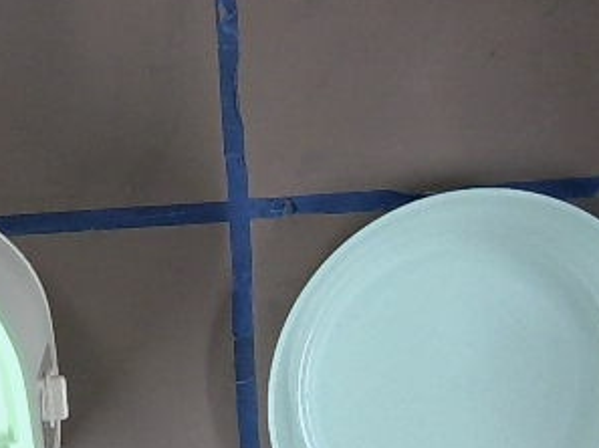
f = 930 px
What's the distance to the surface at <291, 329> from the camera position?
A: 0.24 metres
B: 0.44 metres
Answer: B
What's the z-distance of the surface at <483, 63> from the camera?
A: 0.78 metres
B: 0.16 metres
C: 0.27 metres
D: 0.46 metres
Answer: D
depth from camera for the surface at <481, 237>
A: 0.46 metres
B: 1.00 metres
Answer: A
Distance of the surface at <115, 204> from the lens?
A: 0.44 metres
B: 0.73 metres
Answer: A
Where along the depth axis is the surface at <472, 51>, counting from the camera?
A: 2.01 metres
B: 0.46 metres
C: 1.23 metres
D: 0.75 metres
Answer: B
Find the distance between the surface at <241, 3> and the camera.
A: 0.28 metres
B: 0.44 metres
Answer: B
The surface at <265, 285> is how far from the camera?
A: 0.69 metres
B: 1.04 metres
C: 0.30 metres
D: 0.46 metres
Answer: D
